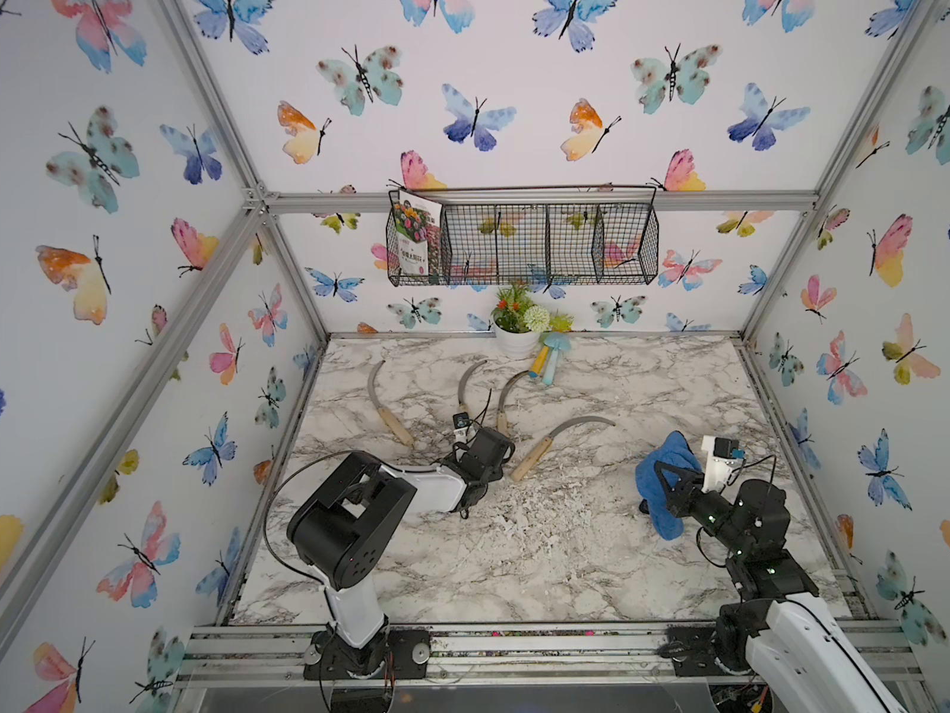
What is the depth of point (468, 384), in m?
1.132
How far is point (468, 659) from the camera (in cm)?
75.7
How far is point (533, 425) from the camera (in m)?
1.052
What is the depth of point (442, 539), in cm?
87.9
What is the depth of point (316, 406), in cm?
108.5
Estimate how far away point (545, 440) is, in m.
1.006
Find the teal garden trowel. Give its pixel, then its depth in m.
(557, 340), 1.191 m
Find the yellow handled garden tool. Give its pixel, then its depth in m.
(540, 360), 1.152 m
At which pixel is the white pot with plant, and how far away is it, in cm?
(520, 324), 107.1 cm
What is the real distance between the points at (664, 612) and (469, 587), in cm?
35.5
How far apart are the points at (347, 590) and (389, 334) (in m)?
0.875
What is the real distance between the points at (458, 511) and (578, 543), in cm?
29.8
